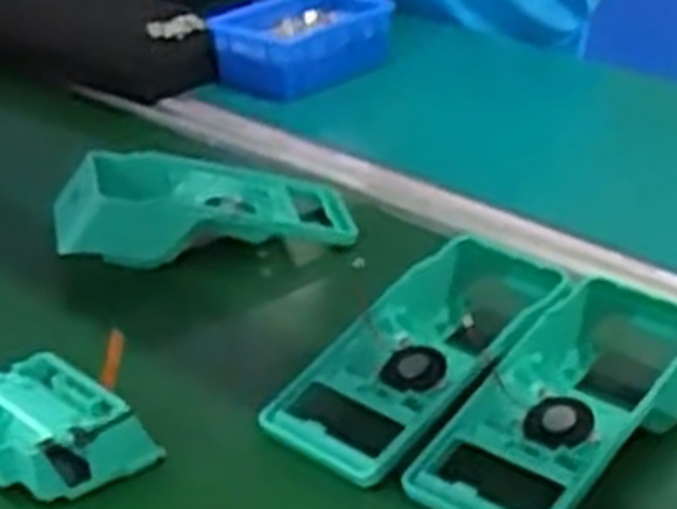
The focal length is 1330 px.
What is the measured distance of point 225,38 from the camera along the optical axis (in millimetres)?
1142

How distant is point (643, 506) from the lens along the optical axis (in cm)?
61.6

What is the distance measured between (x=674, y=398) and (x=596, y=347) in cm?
8.6

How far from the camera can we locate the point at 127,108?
1.109 meters

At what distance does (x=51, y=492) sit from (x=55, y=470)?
0.014 meters

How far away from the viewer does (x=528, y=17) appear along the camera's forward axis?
4.499 feet

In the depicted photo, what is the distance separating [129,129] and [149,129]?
18 millimetres

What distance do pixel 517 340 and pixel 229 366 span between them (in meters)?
0.174

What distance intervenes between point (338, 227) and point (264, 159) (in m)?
0.172

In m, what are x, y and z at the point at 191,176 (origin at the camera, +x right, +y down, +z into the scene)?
(-0.099, -0.052, 0.918)

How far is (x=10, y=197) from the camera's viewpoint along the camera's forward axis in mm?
1181

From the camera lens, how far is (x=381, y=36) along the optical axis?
3.899 ft

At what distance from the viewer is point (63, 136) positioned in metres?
1.112

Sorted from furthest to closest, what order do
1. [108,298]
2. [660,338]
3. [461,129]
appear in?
[461,129], [108,298], [660,338]

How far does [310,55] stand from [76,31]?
0.708 ft

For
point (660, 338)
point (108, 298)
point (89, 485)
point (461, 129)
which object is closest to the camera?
point (89, 485)

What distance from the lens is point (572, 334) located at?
28.06 inches

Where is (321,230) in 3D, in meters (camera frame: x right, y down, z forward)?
(-0.011, -0.015, 0.863)

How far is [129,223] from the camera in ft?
2.751

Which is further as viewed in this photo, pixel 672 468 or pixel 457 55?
pixel 457 55

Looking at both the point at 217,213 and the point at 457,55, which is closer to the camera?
the point at 217,213

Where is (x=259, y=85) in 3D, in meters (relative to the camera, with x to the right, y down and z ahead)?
(-0.067, -0.143, 1.157)
